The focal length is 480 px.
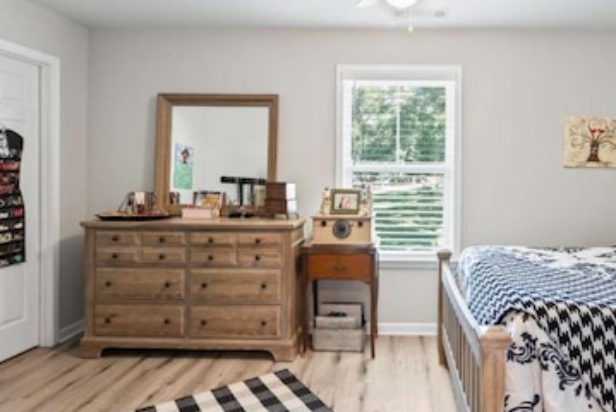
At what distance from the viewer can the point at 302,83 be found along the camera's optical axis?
12.3 ft

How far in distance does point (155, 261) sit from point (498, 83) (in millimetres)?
2782

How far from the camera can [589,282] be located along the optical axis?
1.98 m

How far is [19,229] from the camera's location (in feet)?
12.0

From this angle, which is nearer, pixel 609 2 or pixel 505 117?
pixel 609 2

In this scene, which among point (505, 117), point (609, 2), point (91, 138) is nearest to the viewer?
point (609, 2)

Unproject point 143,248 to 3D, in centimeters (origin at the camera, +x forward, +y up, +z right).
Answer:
(349, -27, -106)

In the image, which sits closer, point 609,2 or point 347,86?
point 609,2

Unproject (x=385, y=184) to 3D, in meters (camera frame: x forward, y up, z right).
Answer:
(3.76, 0.18, 0.64)

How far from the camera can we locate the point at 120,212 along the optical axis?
3754mm

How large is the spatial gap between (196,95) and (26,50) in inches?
42.3

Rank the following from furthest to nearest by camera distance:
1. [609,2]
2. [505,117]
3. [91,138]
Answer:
[91,138]
[505,117]
[609,2]

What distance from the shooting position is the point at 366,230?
11.2ft

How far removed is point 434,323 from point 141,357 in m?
2.09

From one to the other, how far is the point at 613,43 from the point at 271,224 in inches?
113

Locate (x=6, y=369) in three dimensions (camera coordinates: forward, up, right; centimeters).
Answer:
(348, -102, -185)

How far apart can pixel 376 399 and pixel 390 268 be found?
1208mm

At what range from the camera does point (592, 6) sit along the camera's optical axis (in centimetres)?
278

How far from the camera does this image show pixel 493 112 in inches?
137

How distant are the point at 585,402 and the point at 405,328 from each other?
2.20 meters

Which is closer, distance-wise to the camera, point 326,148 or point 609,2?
point 609,2

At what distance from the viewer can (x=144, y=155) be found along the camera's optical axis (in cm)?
403

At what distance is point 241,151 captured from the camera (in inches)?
152
